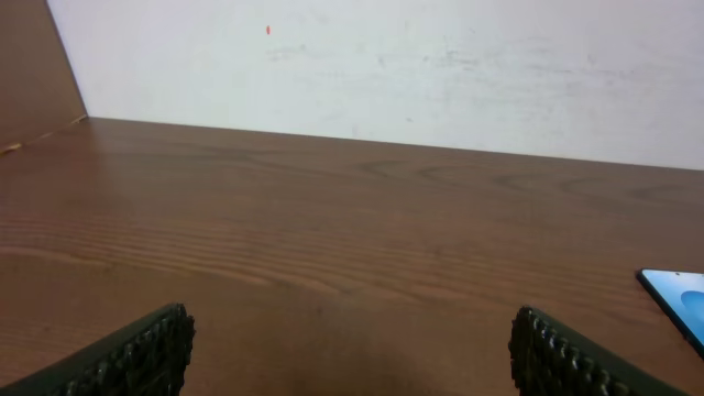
The arm's lateral step to align the jaws with the phone is 30.8 centimetres right.
To be level with the phone, the gripper must still advance 19.7 centimetres.
